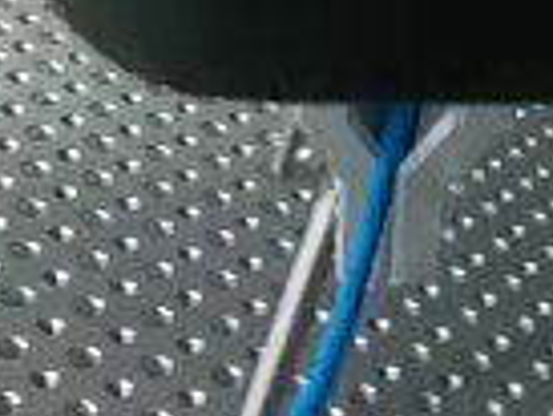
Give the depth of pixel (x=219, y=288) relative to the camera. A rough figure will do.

37 centimeters.

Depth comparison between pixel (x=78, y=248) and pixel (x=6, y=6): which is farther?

Pixel (x=6, y=6).

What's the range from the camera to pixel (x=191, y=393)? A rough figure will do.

34 centimeters.

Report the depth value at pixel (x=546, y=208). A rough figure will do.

46 centimeters.

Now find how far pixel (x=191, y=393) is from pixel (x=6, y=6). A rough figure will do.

20 centimeters.

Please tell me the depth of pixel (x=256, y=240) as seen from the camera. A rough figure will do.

40 centimeters.

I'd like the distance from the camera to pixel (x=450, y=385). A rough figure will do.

37 centimeters.

